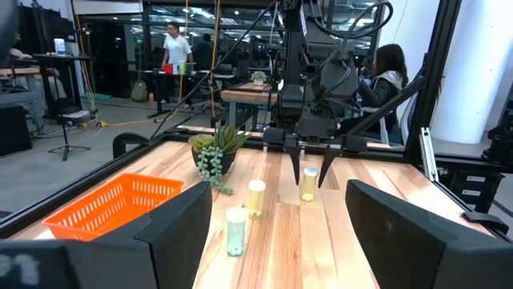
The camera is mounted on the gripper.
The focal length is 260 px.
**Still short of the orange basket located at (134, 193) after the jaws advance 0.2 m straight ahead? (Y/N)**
Y

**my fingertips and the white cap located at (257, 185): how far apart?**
12.5 in

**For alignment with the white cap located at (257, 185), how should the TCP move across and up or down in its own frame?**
left: 0.5 in and down: 5.8 in

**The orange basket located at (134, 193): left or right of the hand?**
left

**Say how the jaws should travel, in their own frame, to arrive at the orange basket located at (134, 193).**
left: 8.6 in, down: 6.4 in and forward: 11.1 in

